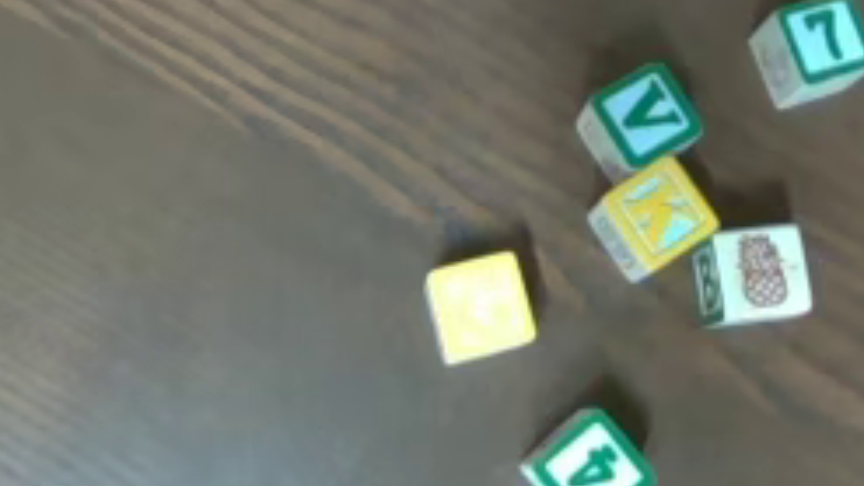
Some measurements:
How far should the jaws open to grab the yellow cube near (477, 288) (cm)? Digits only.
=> 3.1
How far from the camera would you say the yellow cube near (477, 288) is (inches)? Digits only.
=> 14.7
